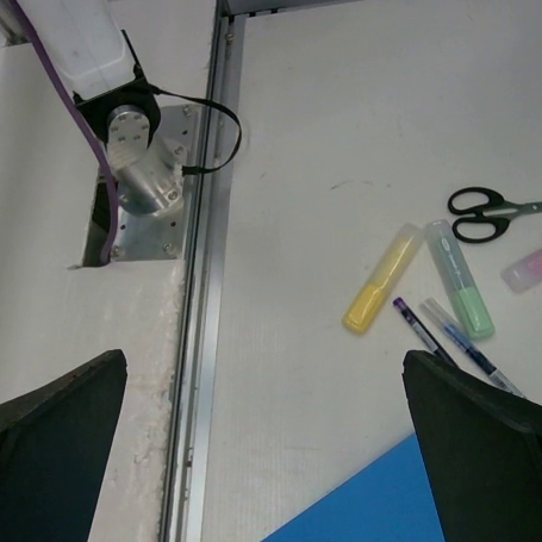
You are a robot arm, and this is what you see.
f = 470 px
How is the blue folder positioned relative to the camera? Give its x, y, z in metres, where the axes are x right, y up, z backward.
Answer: (0.086, -0.190, -0.375)
